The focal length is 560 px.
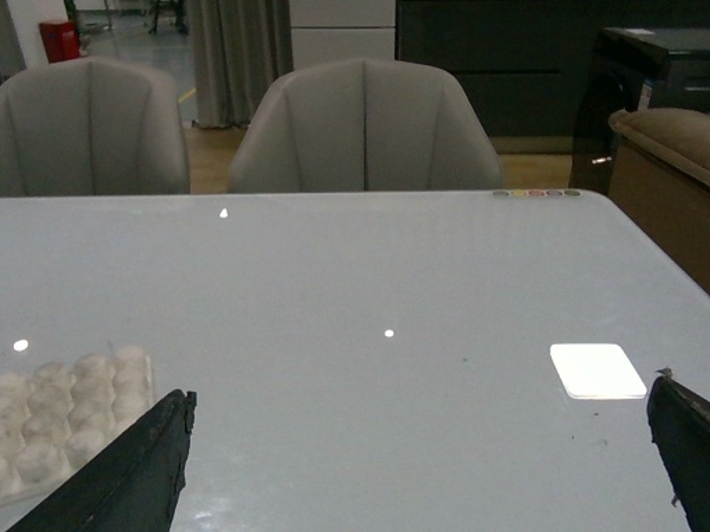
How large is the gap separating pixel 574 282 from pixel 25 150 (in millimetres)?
963

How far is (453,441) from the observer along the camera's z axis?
43.3cm

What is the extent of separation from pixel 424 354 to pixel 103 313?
1.141 ft

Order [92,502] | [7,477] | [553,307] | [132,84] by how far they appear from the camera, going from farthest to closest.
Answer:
[132,84] > [553,307] > [7,477] > [92,502]

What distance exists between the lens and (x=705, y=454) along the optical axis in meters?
0.084

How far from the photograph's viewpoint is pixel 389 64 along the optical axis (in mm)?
1007

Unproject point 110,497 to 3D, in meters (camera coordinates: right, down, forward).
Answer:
(-0.032, 0.031, 0.072)

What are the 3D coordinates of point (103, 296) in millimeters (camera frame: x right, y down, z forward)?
(-286, 35, 626)

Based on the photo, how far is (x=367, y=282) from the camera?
650mm

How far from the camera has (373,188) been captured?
3.309 ft

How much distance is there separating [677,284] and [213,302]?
1.750 feet

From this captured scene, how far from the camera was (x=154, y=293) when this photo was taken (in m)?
0.632

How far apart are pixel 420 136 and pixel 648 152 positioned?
89.3cm

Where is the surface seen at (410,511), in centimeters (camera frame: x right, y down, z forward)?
(3.8, 16.9, 37.8)

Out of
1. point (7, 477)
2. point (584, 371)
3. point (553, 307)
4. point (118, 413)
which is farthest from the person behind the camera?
point (553, 307)

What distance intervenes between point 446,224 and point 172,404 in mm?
720

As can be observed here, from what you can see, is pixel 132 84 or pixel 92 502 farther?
pixel 132 84

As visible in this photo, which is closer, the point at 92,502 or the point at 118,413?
the point at 92,502

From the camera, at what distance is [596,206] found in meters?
0.836

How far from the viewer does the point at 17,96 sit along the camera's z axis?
100.0 centimetres

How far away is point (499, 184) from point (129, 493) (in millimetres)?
916

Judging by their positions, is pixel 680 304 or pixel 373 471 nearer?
pixel 373 471

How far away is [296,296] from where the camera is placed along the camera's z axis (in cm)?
62.4
